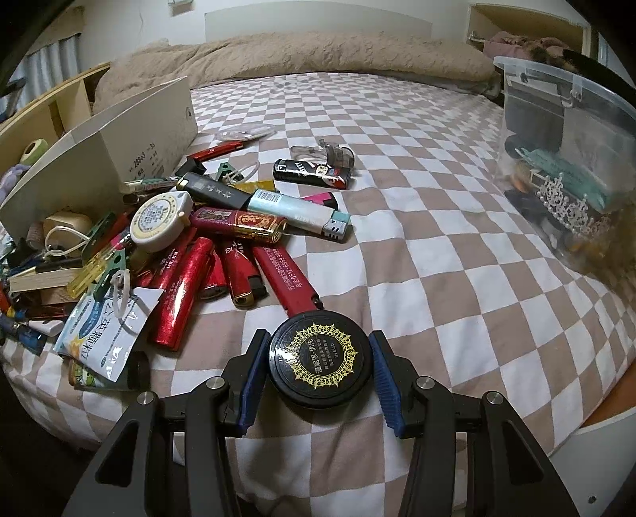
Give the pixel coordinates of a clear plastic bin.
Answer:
[572, 158]

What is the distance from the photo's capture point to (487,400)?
0.204 feet

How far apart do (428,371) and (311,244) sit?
119mm

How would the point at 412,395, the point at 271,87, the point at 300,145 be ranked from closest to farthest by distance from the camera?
the point at 412,395
the point at 300,145
the point at 271,87

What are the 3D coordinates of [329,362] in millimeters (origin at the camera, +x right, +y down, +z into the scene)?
(4, 39, 104)

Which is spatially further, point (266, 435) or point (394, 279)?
point (394, 279)

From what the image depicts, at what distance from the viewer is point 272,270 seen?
158mm

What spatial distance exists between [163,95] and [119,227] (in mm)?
190

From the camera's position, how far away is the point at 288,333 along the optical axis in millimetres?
111

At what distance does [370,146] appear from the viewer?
29.9 centimetres

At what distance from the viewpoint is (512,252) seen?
0.585ft

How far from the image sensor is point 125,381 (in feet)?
0.312

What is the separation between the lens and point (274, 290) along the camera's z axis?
0.153m

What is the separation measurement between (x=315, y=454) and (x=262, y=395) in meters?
0.041

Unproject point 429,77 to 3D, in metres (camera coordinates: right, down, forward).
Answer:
(0.451, -0.806, 0.694)

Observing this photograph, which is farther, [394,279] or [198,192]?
[198,192]

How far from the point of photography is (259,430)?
10.3 cm

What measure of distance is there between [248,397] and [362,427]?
0.065 meters
